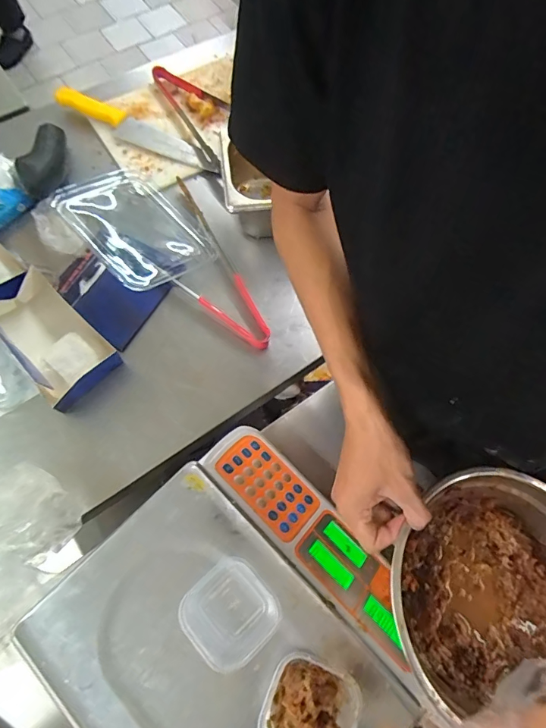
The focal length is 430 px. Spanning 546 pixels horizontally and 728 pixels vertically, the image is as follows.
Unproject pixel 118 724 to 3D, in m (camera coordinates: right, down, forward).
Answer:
(-0.138, 0.322, 0.387)

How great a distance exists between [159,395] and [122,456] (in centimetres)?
10.0

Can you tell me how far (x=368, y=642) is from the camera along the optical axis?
0.436m

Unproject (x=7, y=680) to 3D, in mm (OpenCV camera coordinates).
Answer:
(-321, 382, 522)

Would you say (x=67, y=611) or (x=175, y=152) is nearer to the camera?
(x=67, y=611)

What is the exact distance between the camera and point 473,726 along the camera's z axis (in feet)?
0.891

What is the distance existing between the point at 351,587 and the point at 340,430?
20.6 cm

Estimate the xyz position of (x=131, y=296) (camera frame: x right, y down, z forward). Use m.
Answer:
(-0.235, -0.112, 0.720)

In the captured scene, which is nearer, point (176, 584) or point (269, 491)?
point (176, 584)

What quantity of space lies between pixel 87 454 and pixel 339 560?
1.161 ft

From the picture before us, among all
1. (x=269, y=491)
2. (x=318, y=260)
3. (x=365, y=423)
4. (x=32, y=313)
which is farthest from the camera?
(x=32, y=313)

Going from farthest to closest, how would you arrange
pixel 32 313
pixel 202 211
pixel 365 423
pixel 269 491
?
pixel 202 211
pixel 32 313
pixel 269 491
pixel 365 423

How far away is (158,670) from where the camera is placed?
40.6 cm

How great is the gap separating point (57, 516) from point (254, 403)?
0.951 ft

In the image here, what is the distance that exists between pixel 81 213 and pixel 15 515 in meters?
0.452

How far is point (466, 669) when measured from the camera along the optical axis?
419 mm

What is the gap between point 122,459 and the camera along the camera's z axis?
586 millimetres

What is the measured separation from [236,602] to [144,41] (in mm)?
2587

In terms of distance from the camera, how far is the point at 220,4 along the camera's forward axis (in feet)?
7.429

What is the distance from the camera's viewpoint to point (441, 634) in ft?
1.412

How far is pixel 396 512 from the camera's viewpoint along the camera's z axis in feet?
1.408

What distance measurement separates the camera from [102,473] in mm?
575

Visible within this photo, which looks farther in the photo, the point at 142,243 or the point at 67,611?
the point at 142,243
